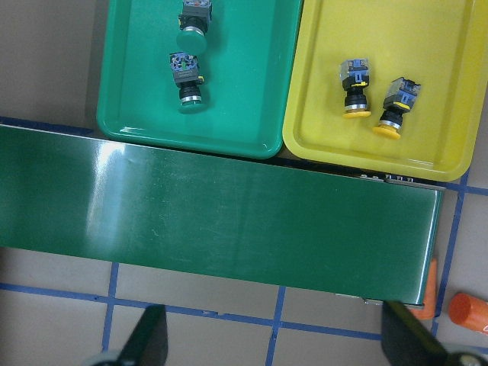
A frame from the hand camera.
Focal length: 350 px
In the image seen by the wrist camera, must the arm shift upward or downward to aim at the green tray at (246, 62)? Direction: up.
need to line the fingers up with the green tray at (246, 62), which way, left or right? For the green tray at (246, 62), it's left.
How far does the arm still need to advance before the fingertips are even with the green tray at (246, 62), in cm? About 36.2 cm, forward only.
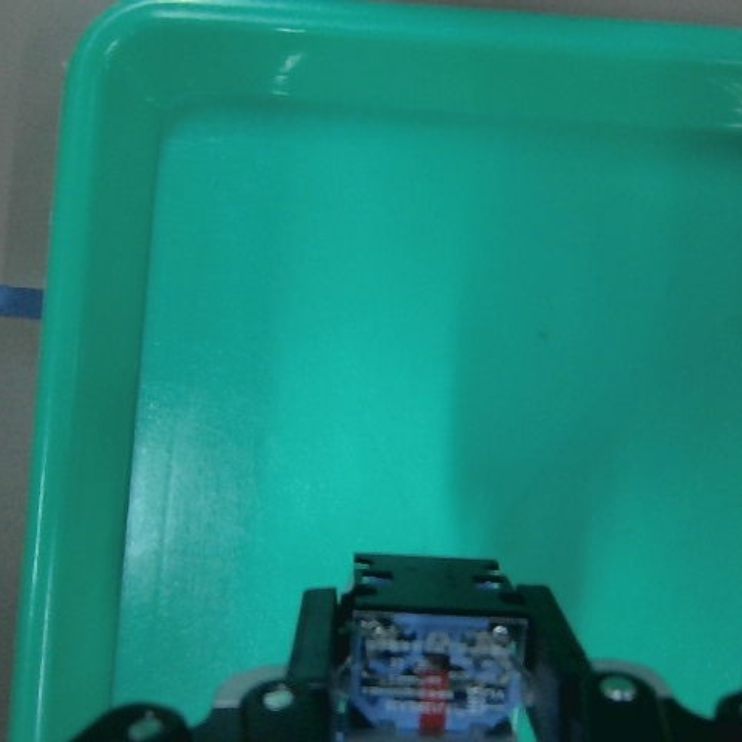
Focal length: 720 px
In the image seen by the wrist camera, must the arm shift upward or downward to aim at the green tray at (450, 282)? Direction: up.
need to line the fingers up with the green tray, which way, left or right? For the green tray, it's right.
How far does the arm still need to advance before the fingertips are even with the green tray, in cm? About 7.8 cm, forward only.
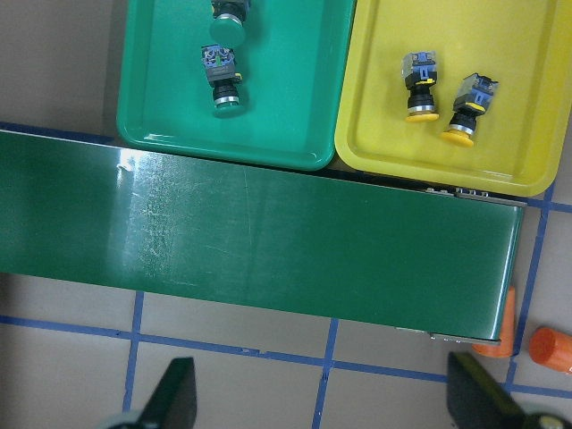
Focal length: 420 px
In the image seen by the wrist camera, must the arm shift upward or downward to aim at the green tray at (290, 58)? Direction: up.
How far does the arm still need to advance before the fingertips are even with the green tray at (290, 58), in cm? About 36.1 cm, forward only.
